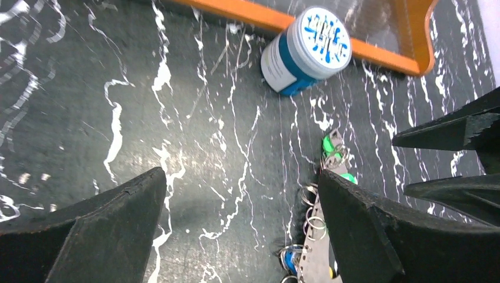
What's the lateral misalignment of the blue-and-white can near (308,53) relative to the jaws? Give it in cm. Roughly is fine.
right: 6

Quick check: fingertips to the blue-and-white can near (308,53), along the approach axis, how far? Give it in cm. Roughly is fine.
12

